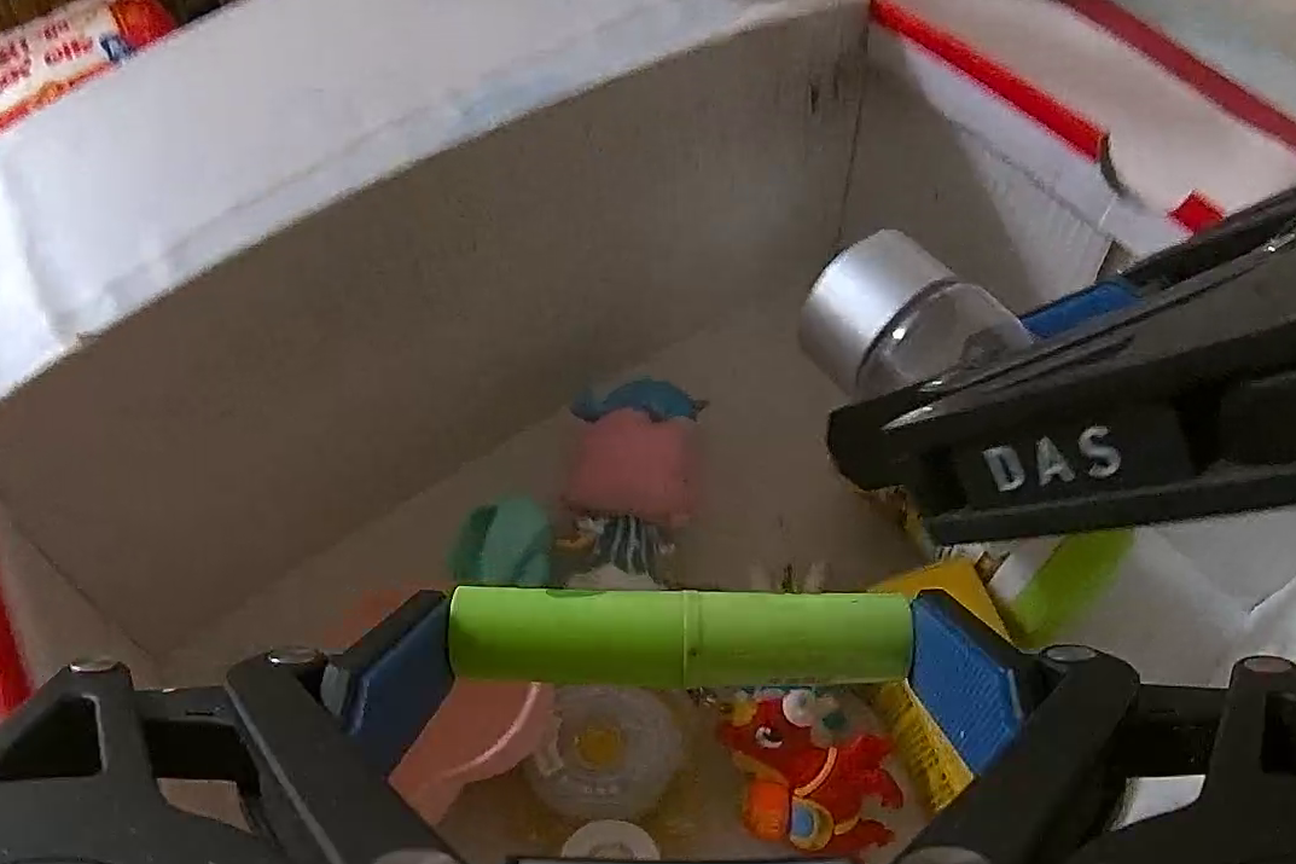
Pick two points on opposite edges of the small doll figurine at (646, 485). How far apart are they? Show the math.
Physical span ~ 3.4 cm
Endpoints: (568, 478), (693, 490)
Apparent span = sqrt((693 - 568)**2 + (490 - 478)**2) = 126 px
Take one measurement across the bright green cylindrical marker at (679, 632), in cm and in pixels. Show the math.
Physical span ~ 1.6 cm
Endpoints: (679, 689), (680, 591)
Apparent span = sqrt((680 - 679)**2 + (689 - 591)**2) = 98 px
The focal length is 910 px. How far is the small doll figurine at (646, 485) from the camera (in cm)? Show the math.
Depth = focal length * physical span / apparent span = 910 * 3.4 / 126 = 24.6 cm
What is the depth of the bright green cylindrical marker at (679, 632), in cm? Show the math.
Depth = focal length * physical span / apparent span = 910 * 1.6 / 98 = 14.9 cm
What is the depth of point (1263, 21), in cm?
49.9
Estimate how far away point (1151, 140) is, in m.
0.39
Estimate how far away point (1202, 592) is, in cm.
24.2
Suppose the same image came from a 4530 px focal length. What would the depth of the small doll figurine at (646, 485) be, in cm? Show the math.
Depth = focal length * physical span / apparent span = 4530 * 3.4 / 126 = 122.2 cm
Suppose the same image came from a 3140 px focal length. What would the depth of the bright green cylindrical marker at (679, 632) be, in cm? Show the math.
Depth = focal length * physical span / apparent span = 3140 * 1.6 / 98 = 51.3 cm
